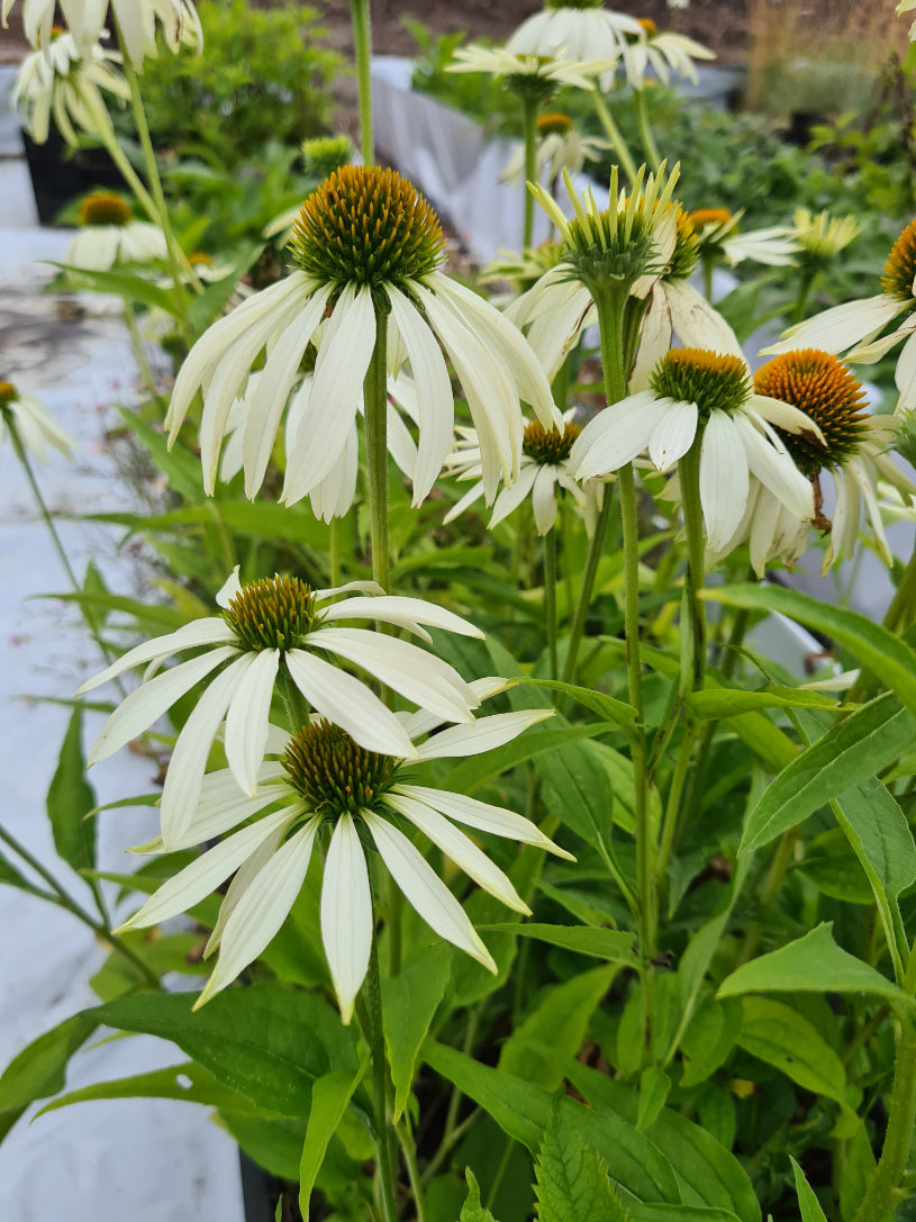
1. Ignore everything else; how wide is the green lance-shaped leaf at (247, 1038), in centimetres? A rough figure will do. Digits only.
3
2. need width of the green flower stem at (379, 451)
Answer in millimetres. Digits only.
4
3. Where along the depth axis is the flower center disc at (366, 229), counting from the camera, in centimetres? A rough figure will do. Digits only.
28
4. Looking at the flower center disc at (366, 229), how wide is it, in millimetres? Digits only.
35
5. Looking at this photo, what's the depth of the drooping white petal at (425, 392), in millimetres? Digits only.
270
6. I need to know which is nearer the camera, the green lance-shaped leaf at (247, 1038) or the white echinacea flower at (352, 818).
white echinacea flower
